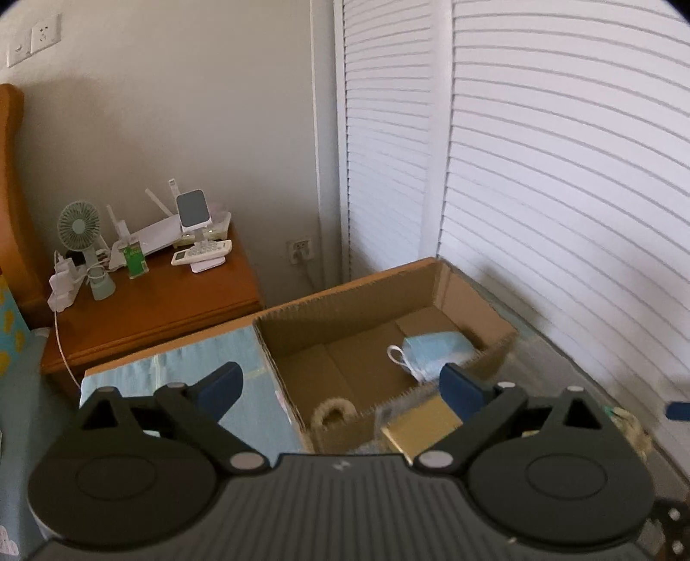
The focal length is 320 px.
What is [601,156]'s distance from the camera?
0.754ft

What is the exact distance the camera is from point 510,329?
288mm

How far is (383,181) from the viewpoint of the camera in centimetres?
71.0

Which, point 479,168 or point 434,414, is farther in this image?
point 479,168

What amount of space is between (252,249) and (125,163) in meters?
0.466

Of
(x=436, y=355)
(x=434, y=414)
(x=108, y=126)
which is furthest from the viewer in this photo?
(x=108, y=126)

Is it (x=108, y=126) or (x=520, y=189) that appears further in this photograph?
(x=108, y=126)

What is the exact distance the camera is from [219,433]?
2.71 inches

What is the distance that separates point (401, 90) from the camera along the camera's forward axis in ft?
1.747

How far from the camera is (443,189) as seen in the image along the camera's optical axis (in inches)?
19.07

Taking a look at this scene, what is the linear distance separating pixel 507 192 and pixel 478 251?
0.367 feet

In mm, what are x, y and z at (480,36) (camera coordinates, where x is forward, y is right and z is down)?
(298, 186, -338)

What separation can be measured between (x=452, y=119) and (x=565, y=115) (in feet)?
0.628

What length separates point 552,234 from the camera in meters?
0.327

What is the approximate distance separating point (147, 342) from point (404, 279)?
1.427 feet

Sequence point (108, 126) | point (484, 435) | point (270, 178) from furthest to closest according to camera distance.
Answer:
point (270, 178) → point (108, 126) → point (484, 435)

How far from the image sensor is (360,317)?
1.192 feet

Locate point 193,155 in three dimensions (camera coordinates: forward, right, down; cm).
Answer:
(72.3, -38.5, -35.1)

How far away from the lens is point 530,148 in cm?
31.4

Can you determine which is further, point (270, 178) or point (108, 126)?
point (270, 178)

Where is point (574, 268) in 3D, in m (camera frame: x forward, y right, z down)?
(0.307, 0.276, -0.026)

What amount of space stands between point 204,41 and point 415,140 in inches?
23.19

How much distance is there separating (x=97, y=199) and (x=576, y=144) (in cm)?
98.4
